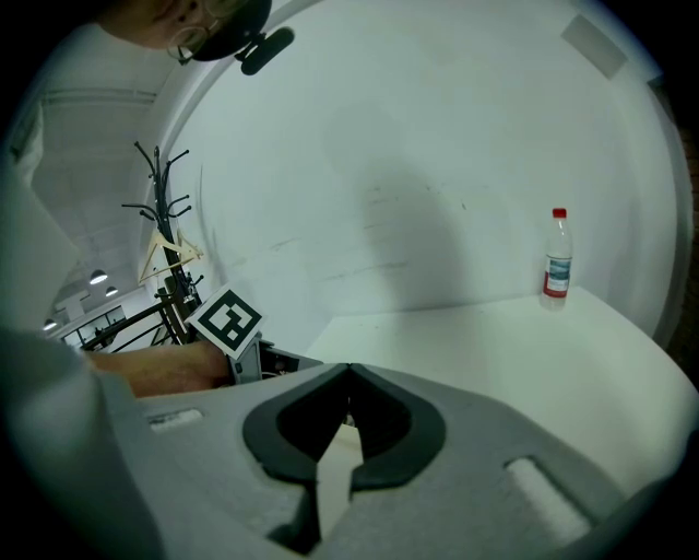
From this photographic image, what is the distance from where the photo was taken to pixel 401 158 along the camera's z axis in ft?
1.183

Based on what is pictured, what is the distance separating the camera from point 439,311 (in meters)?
0.426

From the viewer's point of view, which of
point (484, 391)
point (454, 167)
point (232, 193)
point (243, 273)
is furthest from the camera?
point (243, 273)

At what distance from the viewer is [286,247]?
1.866ft

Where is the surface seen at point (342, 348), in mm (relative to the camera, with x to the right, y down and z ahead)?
(-21, 178, 397)

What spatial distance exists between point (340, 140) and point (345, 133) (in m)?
0.024

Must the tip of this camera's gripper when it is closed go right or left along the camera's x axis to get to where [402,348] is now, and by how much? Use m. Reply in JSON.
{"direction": "right", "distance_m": 0.121}

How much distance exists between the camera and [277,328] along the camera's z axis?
73.3 centimetres

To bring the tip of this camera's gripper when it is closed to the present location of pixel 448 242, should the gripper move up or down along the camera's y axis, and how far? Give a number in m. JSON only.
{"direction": "up", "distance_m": 0.144}

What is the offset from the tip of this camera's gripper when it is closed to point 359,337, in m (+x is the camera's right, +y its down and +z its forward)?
(0.032, 0.105, 0.317)

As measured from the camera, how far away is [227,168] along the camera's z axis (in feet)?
1.841

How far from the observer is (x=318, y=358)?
38.1 centimetres

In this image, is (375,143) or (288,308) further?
(288,308)

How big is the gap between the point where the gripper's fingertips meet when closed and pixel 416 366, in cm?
24.8

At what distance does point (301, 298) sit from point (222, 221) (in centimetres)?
56.7

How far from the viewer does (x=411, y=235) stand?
0.415m

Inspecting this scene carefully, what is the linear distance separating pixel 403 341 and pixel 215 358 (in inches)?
13.82

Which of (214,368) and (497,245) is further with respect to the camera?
(497,245)

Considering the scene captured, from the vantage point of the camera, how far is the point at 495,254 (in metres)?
0.345

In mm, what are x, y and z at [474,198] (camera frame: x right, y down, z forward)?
(306, -195, 329)

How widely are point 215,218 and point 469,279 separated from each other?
1.093 metres

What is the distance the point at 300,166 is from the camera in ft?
1.496

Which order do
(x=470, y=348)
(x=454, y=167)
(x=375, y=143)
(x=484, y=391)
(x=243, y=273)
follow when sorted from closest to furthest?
(x=484, y=391), (x=470, y=348), (x=454, y=167), (x=375, y=143), (x=243, y=273)

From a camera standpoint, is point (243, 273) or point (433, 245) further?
point (243, 273)

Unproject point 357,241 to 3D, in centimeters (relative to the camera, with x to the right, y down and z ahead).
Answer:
(2.0, -10.6, 47.1)

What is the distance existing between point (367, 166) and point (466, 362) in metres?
0.506

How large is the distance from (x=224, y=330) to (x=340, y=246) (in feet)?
1.292
